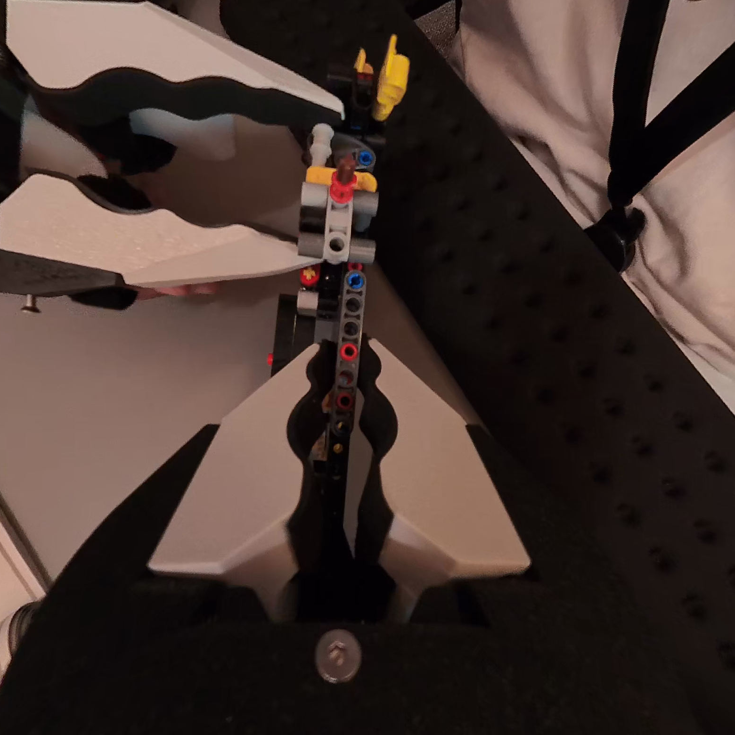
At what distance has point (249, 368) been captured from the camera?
21.1 centimetres

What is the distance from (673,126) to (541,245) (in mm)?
63

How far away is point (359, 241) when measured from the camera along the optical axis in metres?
0.12

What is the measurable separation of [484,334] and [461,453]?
0.12m

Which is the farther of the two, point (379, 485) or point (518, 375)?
point (518, 375)

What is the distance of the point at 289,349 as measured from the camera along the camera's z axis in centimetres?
14.8

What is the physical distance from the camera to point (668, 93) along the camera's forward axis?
0.18 m

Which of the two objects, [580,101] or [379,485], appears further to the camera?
[580,101]

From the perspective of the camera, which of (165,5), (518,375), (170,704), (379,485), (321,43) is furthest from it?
(165,5)

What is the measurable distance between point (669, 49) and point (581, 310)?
10.5 cm

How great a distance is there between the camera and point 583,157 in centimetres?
22.3

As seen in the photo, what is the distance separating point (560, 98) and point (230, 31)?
21.2 cm

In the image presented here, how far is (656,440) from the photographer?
0.18 metres

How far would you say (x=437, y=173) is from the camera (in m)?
0.22

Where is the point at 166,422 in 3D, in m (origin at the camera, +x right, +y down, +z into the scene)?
(-0.112, 0.031, 0.202)

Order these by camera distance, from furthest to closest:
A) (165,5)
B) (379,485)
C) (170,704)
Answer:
(165,5) > (379,485) > (170,704)

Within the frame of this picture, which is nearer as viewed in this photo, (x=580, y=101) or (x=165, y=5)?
(x=580, y=101)

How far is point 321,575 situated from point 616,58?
0.781 feet

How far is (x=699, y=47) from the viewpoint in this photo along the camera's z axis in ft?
0.54

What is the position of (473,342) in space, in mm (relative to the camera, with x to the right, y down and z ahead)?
(52, -11, 197)

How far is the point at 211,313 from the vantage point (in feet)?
0.72

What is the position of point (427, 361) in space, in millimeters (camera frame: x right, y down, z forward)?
(32, -2, 213)

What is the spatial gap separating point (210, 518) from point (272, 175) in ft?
0.76
